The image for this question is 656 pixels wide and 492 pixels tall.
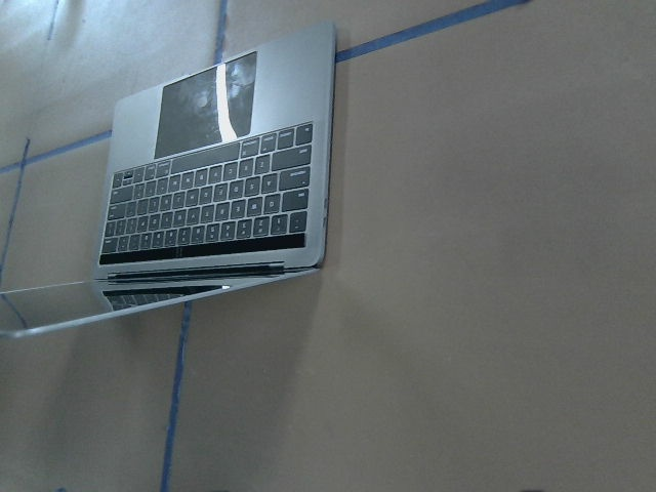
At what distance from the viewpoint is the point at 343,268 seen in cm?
34.8

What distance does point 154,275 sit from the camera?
45.7 cm

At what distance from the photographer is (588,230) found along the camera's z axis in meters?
0.264

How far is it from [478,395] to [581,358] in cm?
6.0

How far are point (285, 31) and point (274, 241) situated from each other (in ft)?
0.673

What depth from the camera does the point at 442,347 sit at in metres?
0.295

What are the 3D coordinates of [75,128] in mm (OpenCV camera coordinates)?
(-337, -154, 629)

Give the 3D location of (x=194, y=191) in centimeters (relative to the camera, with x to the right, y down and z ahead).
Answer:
(-12.8, -5.1, 45.0)

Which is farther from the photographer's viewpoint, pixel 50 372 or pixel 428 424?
pixel 50 372

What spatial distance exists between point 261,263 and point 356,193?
0.315 feet

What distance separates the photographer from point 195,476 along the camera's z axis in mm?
383

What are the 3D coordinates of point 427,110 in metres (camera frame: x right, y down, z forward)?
(0.070, -0.096, 0.338)

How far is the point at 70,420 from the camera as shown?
49.4 centimetres

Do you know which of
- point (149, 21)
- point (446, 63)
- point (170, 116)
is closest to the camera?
point (446, 63)

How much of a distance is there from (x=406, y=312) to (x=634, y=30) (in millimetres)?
215

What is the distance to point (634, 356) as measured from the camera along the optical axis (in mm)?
240

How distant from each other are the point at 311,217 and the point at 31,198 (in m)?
0.499

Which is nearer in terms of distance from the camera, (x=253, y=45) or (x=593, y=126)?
(x=593, y=126)

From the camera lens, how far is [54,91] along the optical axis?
27.17 inches

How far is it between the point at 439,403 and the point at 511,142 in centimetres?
16.8

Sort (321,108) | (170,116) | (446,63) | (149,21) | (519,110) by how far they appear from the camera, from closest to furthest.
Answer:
(519,110) < (446,63) < (321,108) < (170,116) < (149,21)

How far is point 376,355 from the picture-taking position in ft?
1.044

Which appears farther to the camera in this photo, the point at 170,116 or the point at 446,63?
the point at 170,116
